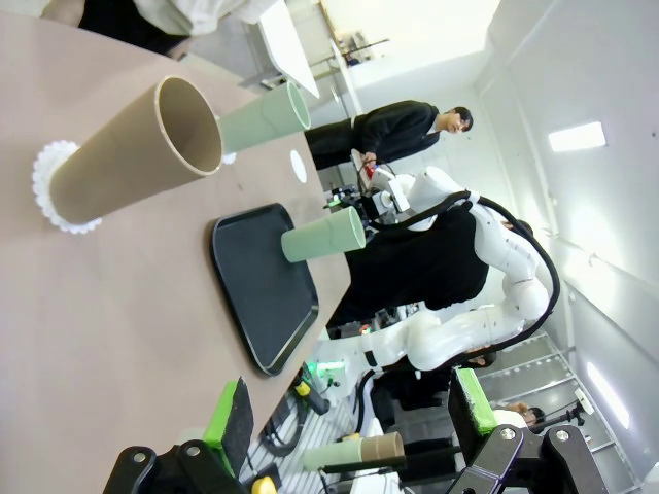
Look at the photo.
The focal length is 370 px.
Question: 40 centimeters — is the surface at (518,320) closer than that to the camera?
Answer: no

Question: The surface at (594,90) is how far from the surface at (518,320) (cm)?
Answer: 251.1 centimeters

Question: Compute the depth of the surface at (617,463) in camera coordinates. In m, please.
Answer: 2.303 meters

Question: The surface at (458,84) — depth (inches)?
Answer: 172.4 inches

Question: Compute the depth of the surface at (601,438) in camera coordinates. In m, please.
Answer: 2.632 meters

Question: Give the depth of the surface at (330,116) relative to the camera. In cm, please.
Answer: 369.6 centimeters

